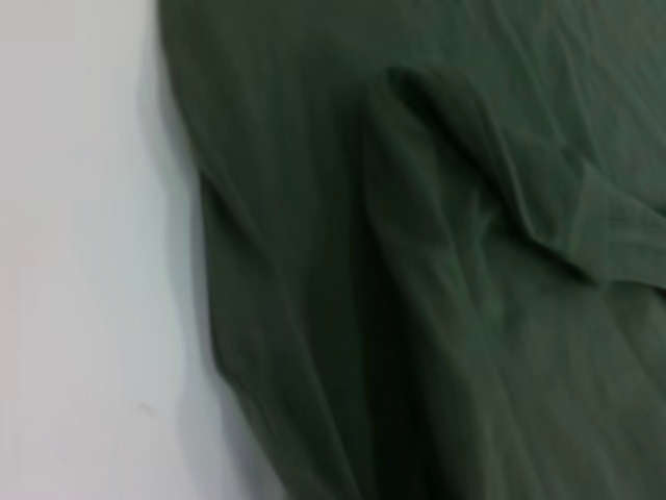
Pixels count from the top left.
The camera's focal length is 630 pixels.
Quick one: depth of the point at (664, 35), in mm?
Approx. 518 mm

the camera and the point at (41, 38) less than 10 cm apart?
No

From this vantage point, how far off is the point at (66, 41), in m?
Approx. 0.202 m

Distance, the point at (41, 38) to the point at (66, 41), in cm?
Approx. 0.8 cm

